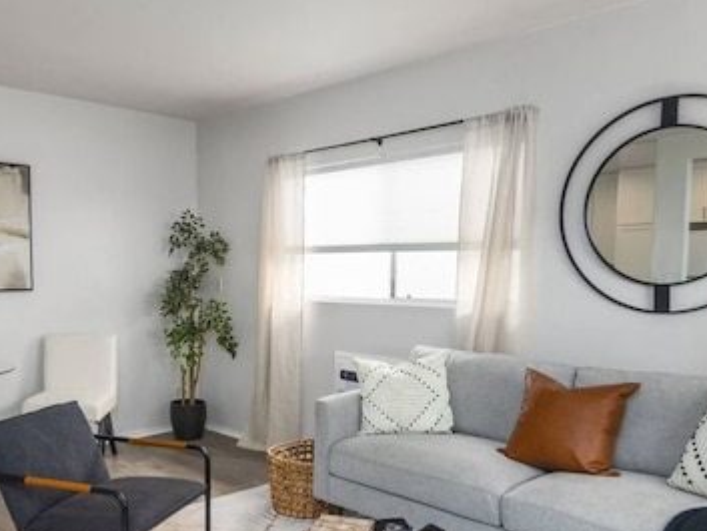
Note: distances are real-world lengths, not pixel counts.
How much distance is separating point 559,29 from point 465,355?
166cm

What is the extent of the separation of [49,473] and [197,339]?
8.20 ft

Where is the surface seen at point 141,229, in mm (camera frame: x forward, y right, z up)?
(5187, -1647, 276)

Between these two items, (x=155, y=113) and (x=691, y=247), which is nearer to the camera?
(x=691, y=247)

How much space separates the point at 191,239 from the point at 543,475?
345 centimetres

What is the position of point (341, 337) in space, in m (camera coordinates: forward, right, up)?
(4.52, -0.09, -0.48)

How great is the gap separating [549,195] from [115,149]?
10.3ft

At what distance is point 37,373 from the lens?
4.54 meters

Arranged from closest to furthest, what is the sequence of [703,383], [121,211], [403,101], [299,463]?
[703,383], [299,463], [403,101], [121,211]

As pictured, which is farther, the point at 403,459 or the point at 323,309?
the point at 323,309

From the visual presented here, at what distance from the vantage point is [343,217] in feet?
15.3

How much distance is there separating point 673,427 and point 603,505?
586mm

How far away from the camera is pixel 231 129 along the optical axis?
17.3ft

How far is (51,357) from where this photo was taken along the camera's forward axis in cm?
445

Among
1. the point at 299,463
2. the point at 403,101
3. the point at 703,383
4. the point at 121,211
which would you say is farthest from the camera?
the point at 121,211

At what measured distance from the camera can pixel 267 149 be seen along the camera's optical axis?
4991 millimetres

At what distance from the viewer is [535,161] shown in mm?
3640

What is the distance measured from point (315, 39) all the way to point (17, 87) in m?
2.16

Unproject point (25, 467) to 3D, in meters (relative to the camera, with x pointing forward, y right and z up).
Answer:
(2.49, -1.28, -0.79)

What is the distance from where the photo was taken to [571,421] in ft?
9.39

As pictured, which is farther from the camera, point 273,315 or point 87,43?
point 273,315

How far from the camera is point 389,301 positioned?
14.2 feet

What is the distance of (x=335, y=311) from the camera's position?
4.58 metres
